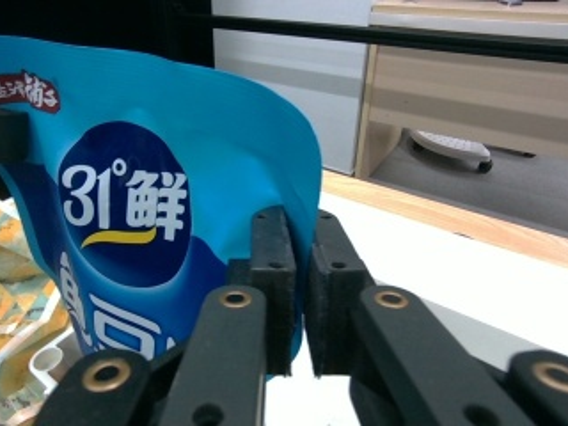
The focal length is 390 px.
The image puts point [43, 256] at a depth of 19 cm.
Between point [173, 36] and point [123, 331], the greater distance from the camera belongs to point [173, 36].
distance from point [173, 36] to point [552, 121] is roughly 133 cm
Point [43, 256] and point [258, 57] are 161 cm apart.
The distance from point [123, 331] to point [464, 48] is 107 cm.
